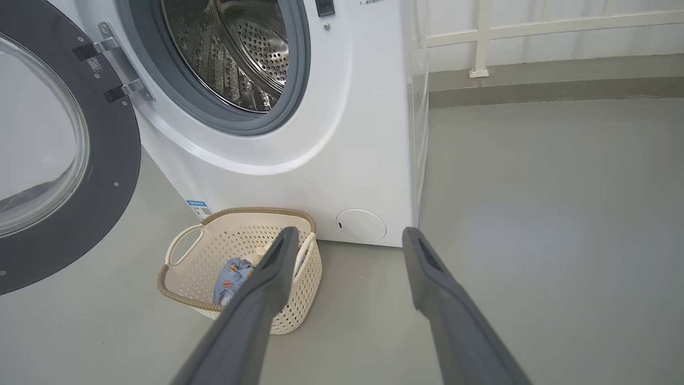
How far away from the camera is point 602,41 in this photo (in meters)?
0.924

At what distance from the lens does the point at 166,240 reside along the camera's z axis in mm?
784

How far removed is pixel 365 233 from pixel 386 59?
33.8cm

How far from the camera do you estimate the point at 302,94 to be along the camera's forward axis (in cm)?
40.3

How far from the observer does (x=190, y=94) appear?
48.7cm

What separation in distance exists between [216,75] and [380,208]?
430 millimetres

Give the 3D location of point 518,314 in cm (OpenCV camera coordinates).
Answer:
(28.8, 19.7, 41.9)

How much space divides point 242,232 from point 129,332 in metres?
0.320

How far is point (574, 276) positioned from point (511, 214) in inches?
6.54

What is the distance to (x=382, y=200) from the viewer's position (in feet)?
1.535

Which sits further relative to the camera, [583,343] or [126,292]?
[126,292]

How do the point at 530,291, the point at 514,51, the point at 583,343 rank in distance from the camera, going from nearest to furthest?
the point at 583,343, the point at 530,291, the point at 514,51

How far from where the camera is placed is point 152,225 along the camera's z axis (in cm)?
86.9

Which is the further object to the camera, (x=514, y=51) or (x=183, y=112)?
(x=514, y=51)

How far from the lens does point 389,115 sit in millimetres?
359

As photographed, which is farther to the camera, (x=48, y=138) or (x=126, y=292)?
(x=126, y=292)

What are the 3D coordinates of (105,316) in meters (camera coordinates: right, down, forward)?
(-0.552, 0.295, 0.611)

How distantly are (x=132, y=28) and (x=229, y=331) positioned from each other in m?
0.548

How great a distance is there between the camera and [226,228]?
1.977 ft

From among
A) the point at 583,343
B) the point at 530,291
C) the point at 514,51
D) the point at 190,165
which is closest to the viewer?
the point at 583,343

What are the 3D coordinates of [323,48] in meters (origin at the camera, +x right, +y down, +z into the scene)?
(-0.021, -0.186, 0.345)

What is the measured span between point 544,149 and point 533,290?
465 millimetres

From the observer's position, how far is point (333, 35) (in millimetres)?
329
